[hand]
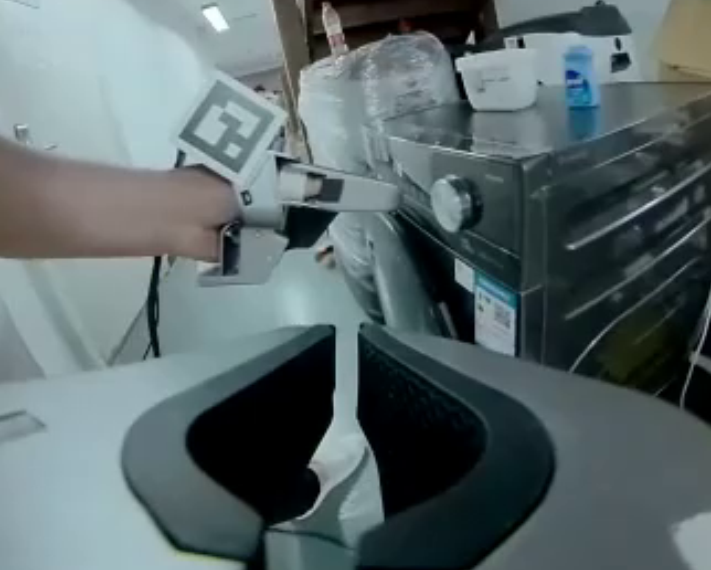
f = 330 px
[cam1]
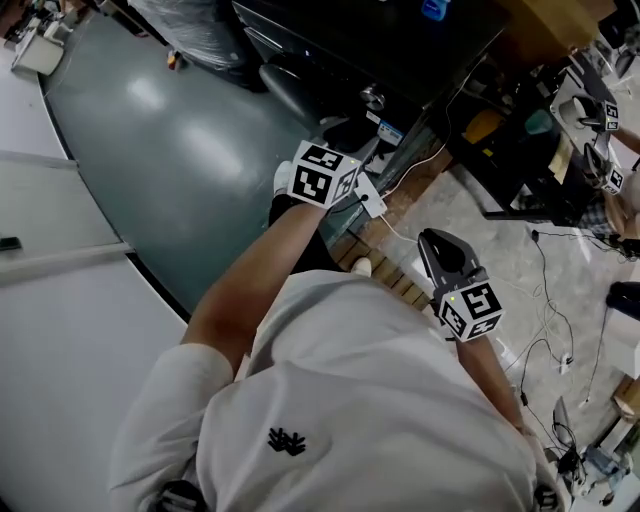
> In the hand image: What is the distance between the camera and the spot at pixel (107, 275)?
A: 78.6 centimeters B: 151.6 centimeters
B
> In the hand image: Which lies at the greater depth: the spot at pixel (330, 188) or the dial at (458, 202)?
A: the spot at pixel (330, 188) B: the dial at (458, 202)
B
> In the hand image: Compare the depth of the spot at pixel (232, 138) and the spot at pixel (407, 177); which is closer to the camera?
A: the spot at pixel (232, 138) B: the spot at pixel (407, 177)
A
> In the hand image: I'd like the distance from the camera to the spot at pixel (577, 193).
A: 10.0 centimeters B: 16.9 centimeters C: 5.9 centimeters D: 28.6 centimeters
D
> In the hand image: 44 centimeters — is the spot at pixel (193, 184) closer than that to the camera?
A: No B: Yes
B
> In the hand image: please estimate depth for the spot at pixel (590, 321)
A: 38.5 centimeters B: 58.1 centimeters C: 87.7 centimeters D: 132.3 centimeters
A
